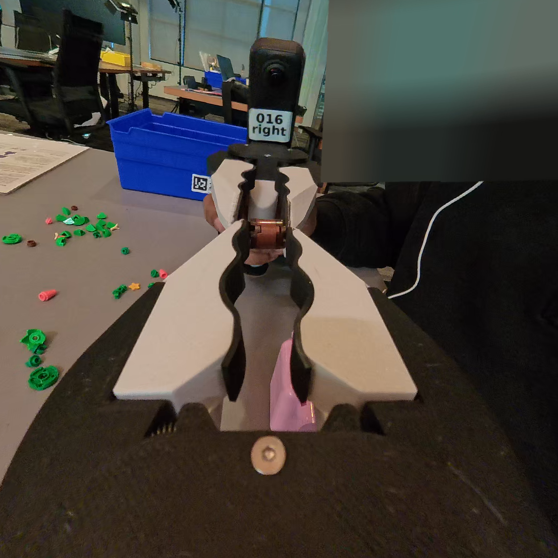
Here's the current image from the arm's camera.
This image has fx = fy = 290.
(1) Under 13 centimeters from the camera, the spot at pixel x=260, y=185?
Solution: no
